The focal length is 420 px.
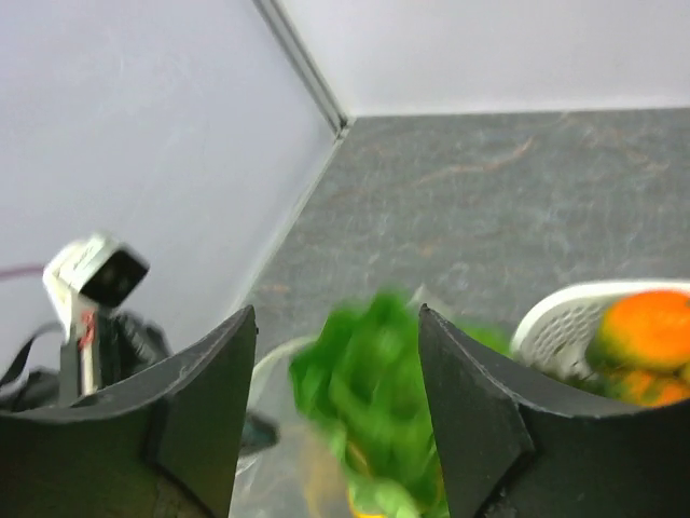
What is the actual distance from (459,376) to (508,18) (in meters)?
0.595

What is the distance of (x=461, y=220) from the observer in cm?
57.5

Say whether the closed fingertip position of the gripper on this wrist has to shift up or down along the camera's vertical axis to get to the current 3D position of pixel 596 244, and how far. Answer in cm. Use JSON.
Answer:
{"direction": "up", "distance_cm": 3.8}

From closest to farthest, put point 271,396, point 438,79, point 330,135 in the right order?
1. point 271,396
2. point 438,79
3. point 330,135

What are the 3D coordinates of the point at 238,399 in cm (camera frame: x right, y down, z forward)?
(-2.9, 3.8, 11.5)

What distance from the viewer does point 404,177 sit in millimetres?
671

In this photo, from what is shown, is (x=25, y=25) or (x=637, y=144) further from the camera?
(x=637, y=144)

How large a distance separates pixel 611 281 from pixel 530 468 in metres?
0.464

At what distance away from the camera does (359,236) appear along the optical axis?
64.6 centimetres

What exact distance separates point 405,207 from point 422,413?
1.410 feet

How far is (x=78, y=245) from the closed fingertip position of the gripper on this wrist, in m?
0.216

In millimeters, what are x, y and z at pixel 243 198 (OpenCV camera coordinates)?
(-176, -109, 742)

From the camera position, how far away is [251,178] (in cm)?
74.6

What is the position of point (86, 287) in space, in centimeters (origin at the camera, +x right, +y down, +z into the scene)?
(-16.3, 1.7, 26.6)

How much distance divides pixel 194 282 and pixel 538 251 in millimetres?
520

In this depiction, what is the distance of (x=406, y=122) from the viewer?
0.744m

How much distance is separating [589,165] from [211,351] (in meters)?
0.569

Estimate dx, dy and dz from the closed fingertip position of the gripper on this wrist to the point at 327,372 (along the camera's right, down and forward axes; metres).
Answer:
(-0.008, 0.048, 0.108)

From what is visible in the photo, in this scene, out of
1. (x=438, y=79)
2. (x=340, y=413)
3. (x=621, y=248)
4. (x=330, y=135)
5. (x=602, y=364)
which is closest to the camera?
(x=340, y=413)

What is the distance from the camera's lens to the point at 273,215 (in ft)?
2.633

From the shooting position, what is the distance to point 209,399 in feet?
0.297

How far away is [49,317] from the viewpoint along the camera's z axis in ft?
1.766

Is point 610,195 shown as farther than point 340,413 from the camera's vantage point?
Yes

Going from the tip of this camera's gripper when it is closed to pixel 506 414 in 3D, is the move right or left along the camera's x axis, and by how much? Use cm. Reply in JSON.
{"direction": "right", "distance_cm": 2.8}

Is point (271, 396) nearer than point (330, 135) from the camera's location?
Yes

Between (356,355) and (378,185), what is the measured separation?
47.1 centimetres

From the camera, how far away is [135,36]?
21.75 inches
